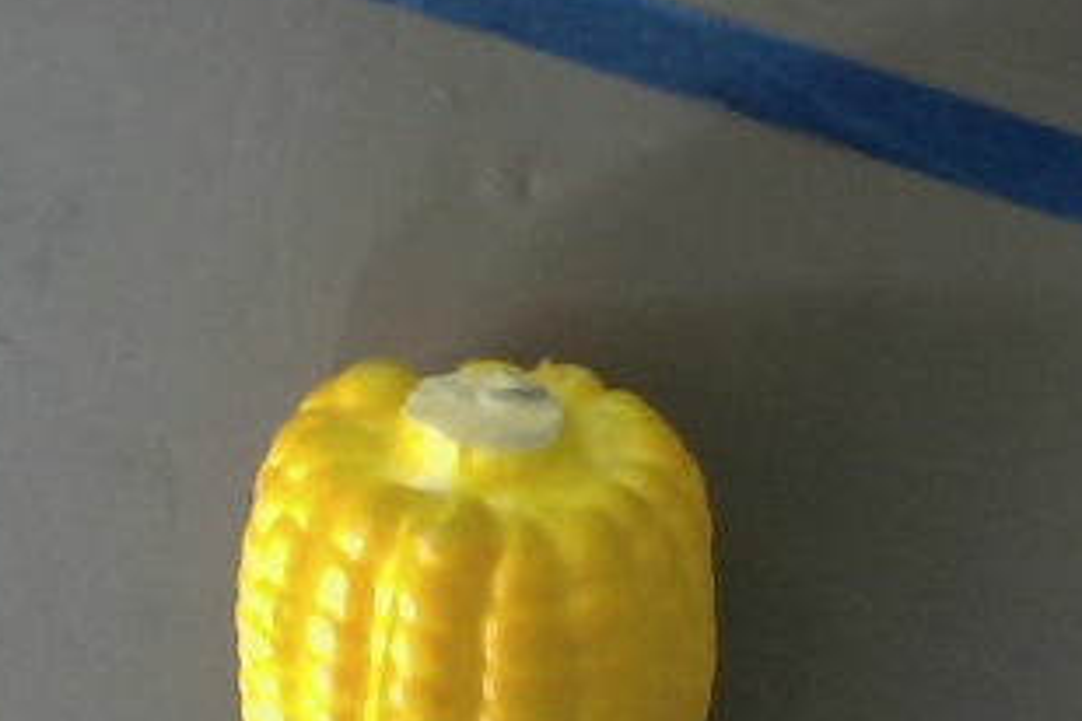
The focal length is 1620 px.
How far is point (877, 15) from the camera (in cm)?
17.5
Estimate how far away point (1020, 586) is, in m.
0.204
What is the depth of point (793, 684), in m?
0.210
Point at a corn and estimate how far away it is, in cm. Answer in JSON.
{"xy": [474, 582], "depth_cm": 15.1}
